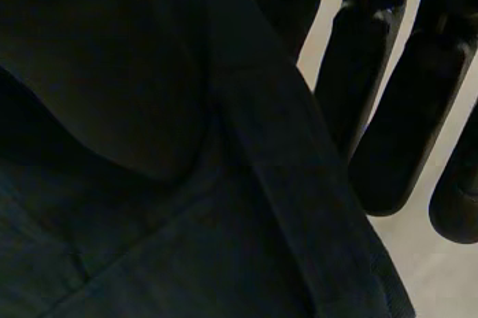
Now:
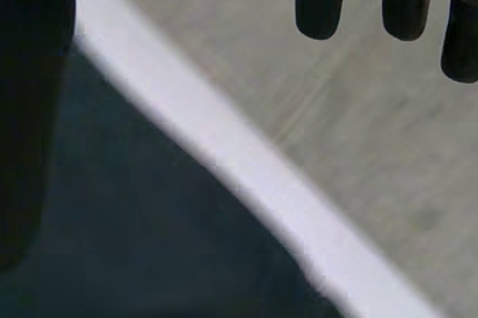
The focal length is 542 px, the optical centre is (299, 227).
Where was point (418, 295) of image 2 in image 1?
out of view
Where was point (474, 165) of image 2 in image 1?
out of view
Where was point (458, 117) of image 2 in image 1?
out of view
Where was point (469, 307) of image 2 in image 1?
out of view
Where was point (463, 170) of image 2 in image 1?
out of view
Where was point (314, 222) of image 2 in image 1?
out of view
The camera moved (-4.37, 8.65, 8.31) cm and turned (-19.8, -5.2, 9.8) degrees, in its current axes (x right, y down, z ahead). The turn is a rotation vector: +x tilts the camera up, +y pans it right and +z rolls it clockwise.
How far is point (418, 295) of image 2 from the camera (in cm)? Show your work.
Same point in image 1: out of view, so can't triangulate
Estimated depth ≈ 63.9 cm
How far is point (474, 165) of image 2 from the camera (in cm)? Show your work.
Same point in image 1: out of view, so can't triangulate
Estimated depth ≈ 59.8 cm
